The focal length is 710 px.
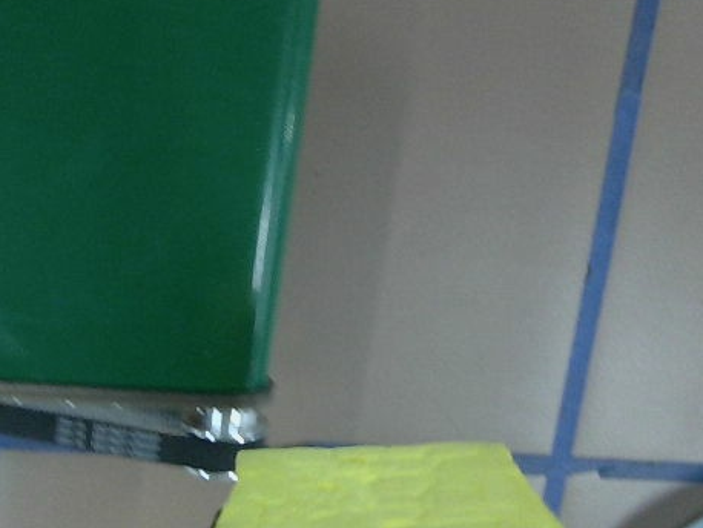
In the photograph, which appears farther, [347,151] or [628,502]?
[628,502]

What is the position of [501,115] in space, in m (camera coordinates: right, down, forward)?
(0.059, -0.058, 0.285)

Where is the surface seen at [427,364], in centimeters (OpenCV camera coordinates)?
(3.2, 4.2, 29.7)

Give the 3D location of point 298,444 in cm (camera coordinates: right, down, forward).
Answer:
(-2.2, 7.5, 29.2)

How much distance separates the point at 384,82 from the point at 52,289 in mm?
145

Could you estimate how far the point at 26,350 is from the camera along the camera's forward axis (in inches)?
7.67

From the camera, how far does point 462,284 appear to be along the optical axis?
29.4 cm

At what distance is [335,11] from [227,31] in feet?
0.27

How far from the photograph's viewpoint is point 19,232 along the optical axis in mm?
191

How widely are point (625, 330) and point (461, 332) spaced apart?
2.94 inches

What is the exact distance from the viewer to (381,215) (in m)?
0.28

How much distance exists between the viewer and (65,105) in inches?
7.41

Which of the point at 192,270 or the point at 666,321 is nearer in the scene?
the point at 192,270

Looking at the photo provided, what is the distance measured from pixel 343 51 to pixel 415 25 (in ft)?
0.10

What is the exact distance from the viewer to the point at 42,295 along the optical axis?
0.19 metres

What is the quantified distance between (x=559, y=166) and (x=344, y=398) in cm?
12.9

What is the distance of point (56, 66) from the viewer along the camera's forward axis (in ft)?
0.61

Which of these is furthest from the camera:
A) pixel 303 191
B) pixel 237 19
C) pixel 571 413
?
pixel 571 413

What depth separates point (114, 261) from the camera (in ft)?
0.65

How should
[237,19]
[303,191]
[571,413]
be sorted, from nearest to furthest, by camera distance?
[237,19], [303,191], [571,413]

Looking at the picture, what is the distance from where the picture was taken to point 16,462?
0.889ft

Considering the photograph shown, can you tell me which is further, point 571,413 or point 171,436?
point 571,413

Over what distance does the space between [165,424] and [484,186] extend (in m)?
0.16
